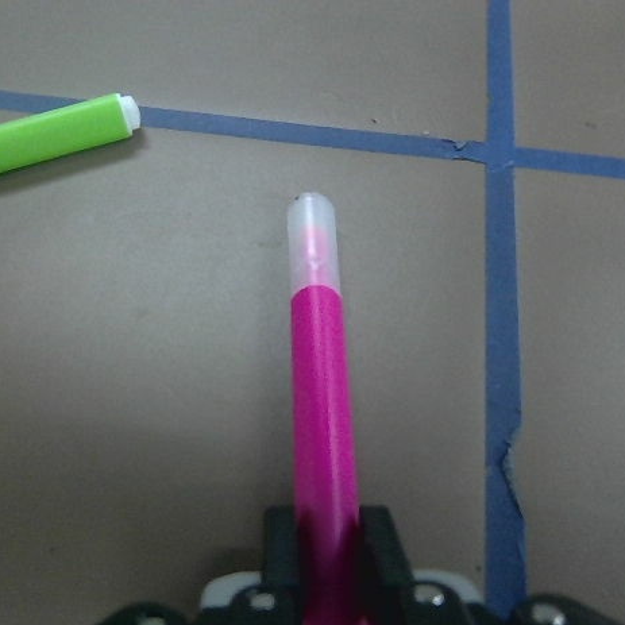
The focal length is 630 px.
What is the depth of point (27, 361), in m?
0.19
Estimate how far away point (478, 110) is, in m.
0.24
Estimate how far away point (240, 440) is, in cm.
17.3
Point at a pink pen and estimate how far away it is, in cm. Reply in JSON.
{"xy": [324, 489], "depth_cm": 14.8}
